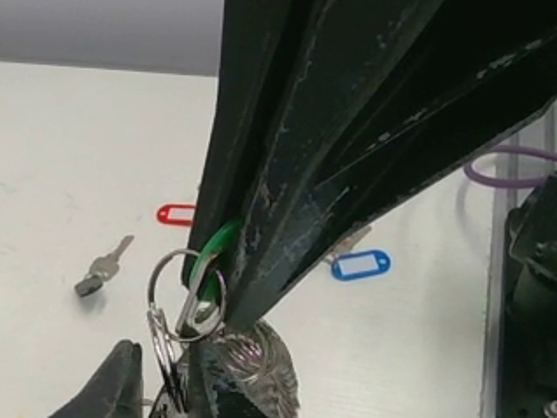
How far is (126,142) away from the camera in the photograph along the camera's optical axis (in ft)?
2.273

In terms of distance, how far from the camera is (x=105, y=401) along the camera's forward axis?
0.328ft

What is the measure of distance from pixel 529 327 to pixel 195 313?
42.9cm

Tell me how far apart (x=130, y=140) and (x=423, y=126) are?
58.1cm

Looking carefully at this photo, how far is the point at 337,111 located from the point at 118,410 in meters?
0.056

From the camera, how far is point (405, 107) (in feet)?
0.415

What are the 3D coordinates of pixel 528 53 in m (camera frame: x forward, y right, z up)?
(0.129, 0.042, 0.027)

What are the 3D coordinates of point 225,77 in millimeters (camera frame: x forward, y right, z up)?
(120, -9, 22)

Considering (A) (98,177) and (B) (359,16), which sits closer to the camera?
(B) (359,16)

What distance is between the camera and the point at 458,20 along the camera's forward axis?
12.7 centimetres

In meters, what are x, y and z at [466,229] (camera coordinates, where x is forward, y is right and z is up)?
(0.606, 0.155, -0.019)

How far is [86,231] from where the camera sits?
616mm

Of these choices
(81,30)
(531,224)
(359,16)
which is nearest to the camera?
(359,16)

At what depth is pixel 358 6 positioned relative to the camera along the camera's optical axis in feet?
0.332

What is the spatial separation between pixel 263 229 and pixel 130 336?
0.444 metres

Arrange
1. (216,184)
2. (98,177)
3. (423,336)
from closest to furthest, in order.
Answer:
(216,184) < (423,336) < (98,177)

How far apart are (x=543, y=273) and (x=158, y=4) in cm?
50.4

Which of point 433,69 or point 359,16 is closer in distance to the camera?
point 359,16

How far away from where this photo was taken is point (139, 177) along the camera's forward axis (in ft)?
2.164

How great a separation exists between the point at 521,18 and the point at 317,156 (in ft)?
0.144

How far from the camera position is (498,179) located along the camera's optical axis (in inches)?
24.72

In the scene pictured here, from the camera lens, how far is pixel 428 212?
0.618 meters

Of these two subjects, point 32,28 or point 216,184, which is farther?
point 32,28
